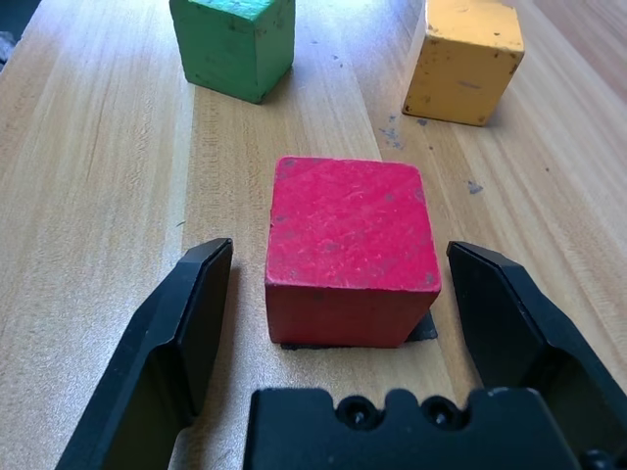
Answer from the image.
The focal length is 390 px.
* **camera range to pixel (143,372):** 3 inches.
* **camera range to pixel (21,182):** 6 inches.
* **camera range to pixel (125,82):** 7 inches.
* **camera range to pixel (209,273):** 4 inches.
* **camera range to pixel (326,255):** 4 inches.
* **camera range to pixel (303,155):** 7 inches.
